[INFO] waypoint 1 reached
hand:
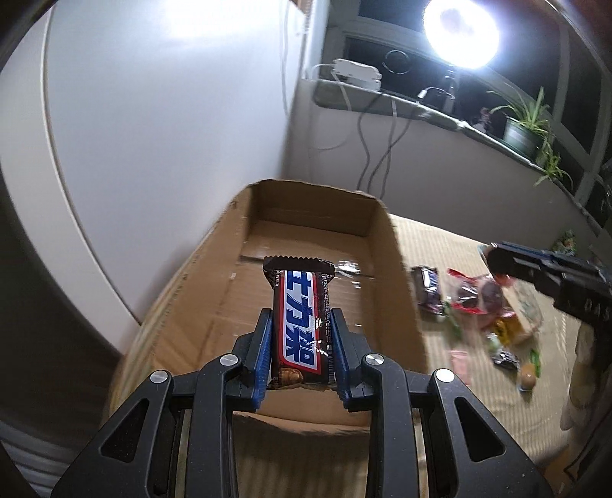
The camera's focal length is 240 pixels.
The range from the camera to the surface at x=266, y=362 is 8.6 centimetres.
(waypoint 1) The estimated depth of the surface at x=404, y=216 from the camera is 70.1 centimetres.
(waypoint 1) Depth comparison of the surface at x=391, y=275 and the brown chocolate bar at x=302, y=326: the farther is the surface at x=391, y=275.
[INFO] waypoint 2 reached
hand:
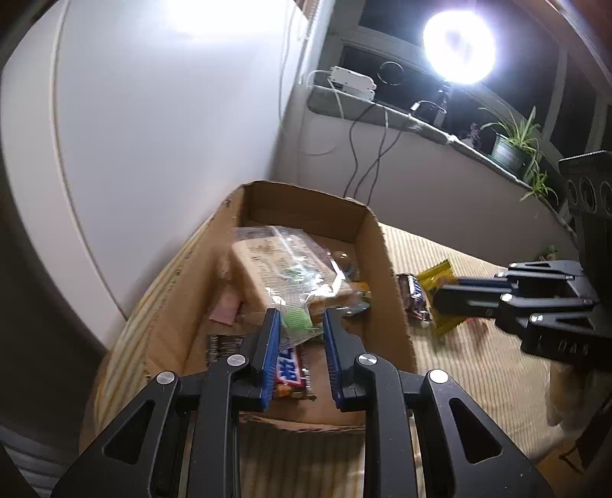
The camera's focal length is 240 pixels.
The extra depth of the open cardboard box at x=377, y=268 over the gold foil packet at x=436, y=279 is 10.3 centimetres.
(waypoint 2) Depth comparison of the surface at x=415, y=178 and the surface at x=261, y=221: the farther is the surface at x=415, y=178.
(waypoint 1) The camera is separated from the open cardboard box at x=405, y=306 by 17.5 centimetres.
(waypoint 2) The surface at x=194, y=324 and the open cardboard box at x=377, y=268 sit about 18.5 centimetres from each other.
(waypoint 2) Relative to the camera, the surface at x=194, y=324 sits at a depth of 17.6 centimetres.
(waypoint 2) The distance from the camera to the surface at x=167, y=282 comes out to 22.0 centimetres.
